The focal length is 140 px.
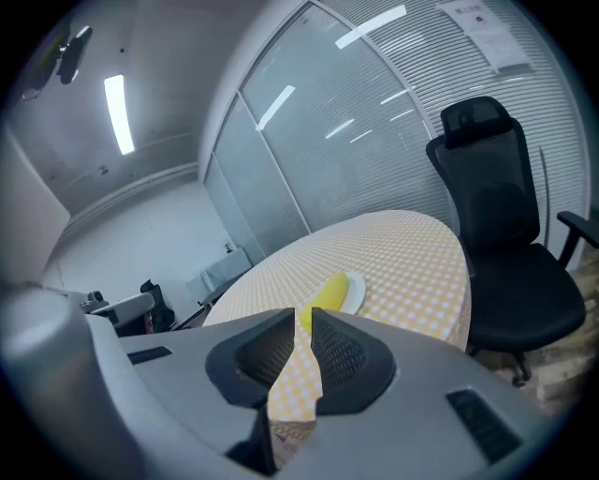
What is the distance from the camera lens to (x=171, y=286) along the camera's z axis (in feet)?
6.86

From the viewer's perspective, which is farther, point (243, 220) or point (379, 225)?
point (243, 220)

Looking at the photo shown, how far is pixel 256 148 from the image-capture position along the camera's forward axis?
1.23 metres

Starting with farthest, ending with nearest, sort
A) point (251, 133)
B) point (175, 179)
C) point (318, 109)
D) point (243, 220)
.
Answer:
point (175, 179), point (243, 220), point (251, 133), point (318, 109)

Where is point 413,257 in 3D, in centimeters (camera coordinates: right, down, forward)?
(26.5, 4.2, 28.4)

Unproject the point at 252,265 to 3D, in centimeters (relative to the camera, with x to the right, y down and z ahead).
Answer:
(-97.0, 51.9, 271.4)

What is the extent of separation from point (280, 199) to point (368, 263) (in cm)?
117.5

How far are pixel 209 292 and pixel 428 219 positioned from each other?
9.258 ft

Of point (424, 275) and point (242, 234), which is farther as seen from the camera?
point (242, 234)

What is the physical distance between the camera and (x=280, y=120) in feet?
3.09

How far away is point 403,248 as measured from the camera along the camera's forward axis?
331mm

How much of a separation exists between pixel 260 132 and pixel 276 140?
0.735ft

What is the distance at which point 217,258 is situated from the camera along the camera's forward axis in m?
2.71

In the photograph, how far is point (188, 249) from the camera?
7.829ft

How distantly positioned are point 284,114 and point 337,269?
118.9cm

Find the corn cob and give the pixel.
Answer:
(329, 292)

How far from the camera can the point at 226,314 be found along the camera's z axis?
459 mm

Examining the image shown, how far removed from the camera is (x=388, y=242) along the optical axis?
1.320 ft
